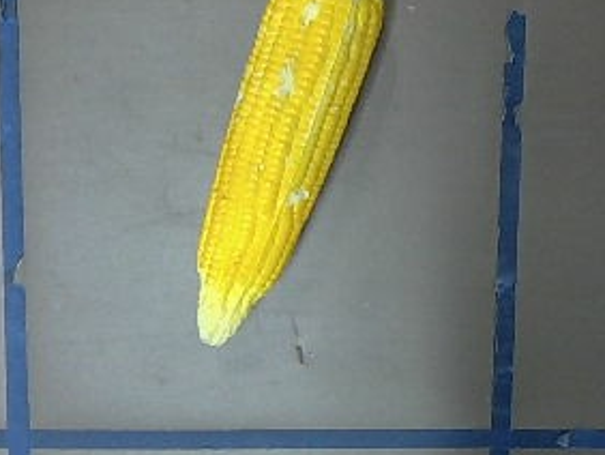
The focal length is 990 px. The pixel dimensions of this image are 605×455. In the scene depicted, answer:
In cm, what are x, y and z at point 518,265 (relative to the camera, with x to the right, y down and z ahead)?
(10.8, 1.9, 49.1)

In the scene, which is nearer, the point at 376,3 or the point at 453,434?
the point at 376,3

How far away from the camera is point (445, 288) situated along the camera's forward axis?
1.629ft

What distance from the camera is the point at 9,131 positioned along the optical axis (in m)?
0.497

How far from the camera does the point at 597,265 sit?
1.599 feet

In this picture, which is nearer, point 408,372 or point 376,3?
point 376,3

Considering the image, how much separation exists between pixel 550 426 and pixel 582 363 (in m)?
0.037

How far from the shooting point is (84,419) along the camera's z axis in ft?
1.721

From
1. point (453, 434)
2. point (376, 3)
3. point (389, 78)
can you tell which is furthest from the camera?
point (453, 434)

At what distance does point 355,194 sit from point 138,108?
112 mm

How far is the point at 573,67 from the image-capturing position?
46.8 cm

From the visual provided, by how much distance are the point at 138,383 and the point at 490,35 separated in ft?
0.806

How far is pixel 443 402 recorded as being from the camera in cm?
50.8

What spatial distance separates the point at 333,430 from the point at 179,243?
123 mm

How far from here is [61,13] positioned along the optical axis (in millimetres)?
483

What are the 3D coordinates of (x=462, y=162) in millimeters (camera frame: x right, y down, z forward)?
(78, -32, 483)

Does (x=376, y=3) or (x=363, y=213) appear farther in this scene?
(x=363, y=213)

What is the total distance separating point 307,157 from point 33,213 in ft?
0.470

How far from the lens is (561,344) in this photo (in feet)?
1.632

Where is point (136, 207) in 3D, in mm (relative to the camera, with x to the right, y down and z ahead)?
(-80, -10, 501)

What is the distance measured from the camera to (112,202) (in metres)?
0.501

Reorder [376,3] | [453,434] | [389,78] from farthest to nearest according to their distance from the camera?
[453,434] → [389,78] → [376,3]
